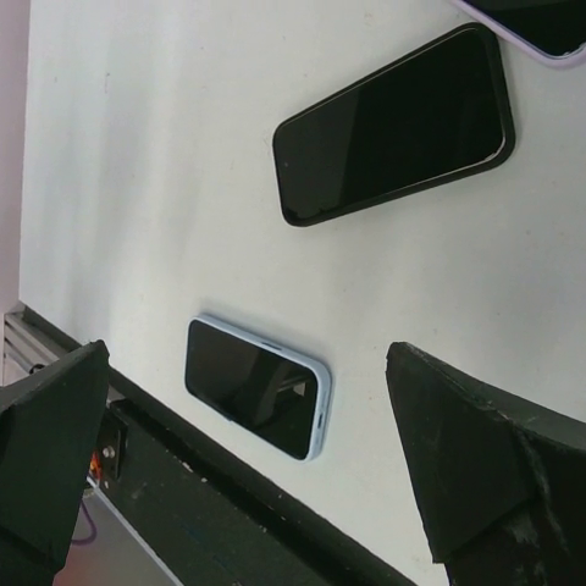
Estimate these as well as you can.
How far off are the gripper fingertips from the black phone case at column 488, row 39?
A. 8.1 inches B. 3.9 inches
A.
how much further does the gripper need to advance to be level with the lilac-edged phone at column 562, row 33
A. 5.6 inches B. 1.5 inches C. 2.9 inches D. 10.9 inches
A.
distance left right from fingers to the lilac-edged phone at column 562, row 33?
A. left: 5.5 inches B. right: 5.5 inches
B.
